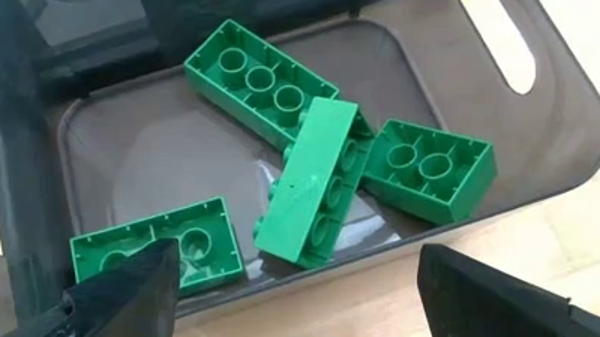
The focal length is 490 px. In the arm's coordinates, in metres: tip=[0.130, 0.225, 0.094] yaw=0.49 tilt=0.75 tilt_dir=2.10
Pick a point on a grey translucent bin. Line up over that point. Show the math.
Grey translucent bin: pixel (113, 147)
Spot straight below the gripper: (294, 328)
Offset right in the image ≈ -0.086 m
Offset up in the image ≈ 0.085 m
Image right, in the arm's axes = (cos(yaw), sin(yaw)) = (cos(0.49), sin(0.49)) = (0.882, 0.471)
Image up, in the arm's axes = (-sin(yaw), cos(yaw)) = (-0.471, 0.882)
Move = offset right × image right + offset up × image up = -0.086 × (0.882, 0.471) + 0.085 × (-0.471, 0.882) = (-0.116, 0.034) m
New position = tip + move = (0.130, 0.225) + (-0.116, 0.034) = (0.014, 0.259) m
Distance to move = √((-0.116)² + 0.034²) = 0.121 m
Lined up to begin with (within 0.02 m)? 0.121 ≥ 0.02, so no
